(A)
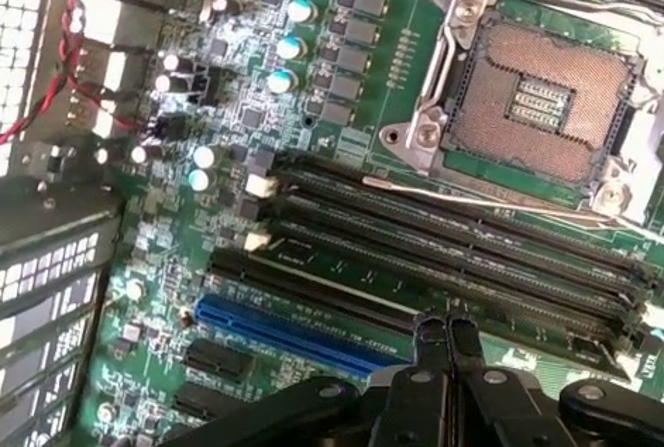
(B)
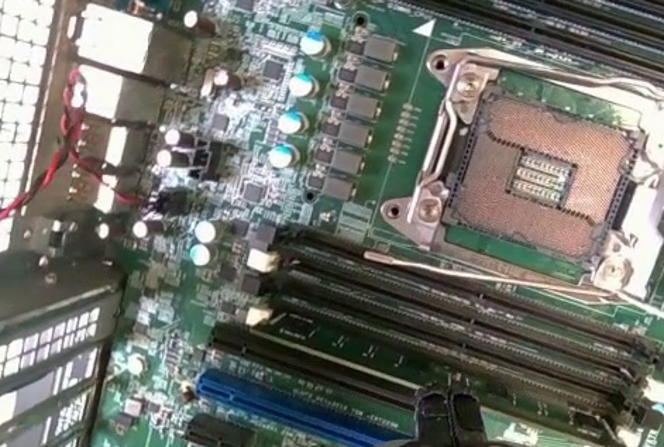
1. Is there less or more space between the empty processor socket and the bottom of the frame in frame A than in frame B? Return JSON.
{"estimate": "more"}
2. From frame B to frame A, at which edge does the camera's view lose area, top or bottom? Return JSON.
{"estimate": "top"}
